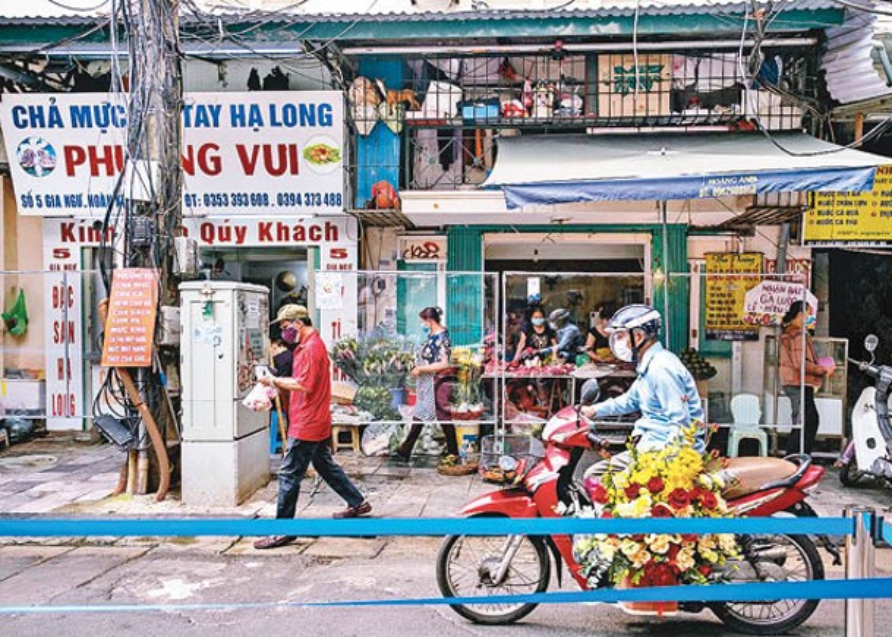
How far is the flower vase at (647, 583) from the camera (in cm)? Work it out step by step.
Edge pixels: (617, 603), (678, 603)
Real size ~ 35.2 cm
Size in the image = 678 - 617 = 61 px
Focal length ~ 770 px
Distance from the camera = focal length * real size / size in the image = 770 * 35.2 / 61 = 444.3 cm
